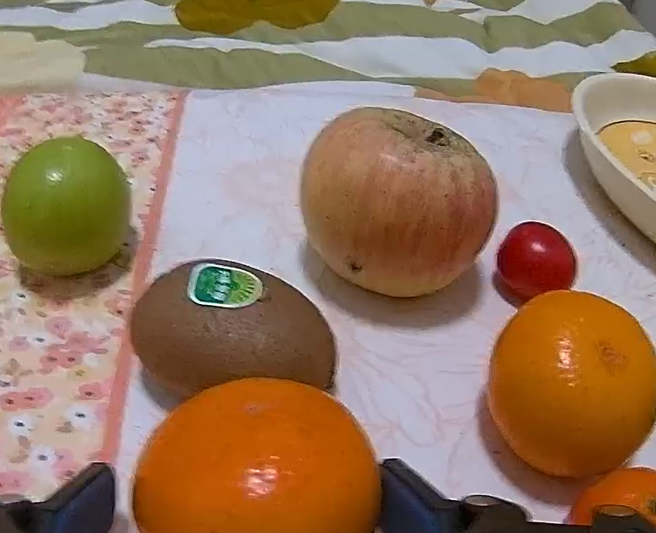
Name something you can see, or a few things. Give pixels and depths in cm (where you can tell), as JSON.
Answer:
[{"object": "red-yellow apple", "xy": [396, 199], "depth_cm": 19.9}, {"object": "flower-striped quilt", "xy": [173, 26], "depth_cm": 86.4}, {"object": "large orange", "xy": [256, 492], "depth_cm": 12.2}, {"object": "small mandarin", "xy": [632, 501]}, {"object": "kiwi", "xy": [231, 331], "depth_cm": 17.2}]

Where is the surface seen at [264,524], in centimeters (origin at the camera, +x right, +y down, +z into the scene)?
(-1.2, 5.3, 12.0)

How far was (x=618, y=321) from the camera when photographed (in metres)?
0.174

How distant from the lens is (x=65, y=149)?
21.5 centimetres

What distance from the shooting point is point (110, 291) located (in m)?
0.229

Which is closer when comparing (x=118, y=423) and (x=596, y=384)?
(x=596, y=384)

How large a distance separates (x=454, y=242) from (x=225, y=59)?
65.3 centimetres

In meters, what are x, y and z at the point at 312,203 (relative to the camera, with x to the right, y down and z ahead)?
(-0.005, -0.022, 0.215)

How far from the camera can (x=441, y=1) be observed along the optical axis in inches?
41.66

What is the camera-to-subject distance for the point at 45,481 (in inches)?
6.54

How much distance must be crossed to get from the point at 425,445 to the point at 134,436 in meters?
0.093

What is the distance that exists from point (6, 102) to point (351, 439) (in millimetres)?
325

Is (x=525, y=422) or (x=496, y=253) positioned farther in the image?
(x=496, y=253)

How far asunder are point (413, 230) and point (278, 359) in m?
0.064

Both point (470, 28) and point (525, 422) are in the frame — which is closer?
point (525, 422)

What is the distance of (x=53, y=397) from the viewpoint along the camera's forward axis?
0.190 metres

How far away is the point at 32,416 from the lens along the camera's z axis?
18.3 centimetres

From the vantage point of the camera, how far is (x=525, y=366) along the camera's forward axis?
0.170 metres
